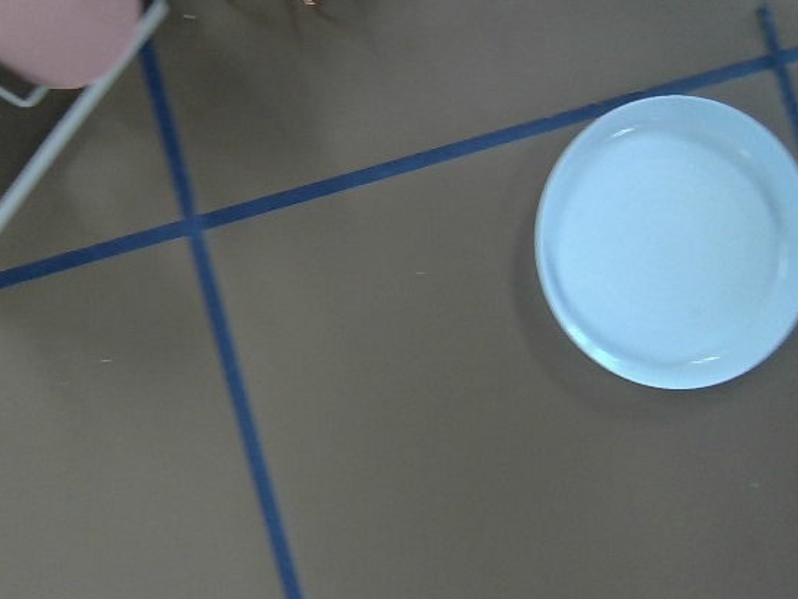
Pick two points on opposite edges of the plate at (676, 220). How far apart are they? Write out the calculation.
True span ≈ 18.7 cm
Opposite edges: (676, 96), (676, 388)
Span in pixels = 388 - 96 = 292 px
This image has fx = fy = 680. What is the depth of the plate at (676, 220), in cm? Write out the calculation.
Depth = focal length · true span / span in pixels = 680 · 18.7 / 292 = 43.5 cm
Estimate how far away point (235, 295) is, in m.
0.414
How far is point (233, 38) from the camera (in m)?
0.423
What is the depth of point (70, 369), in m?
0.404
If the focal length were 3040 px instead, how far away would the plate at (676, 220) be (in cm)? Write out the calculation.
Depth = focal length · true span / span in pixels = 3040 · 18.7 / 292 = 194.7 cm
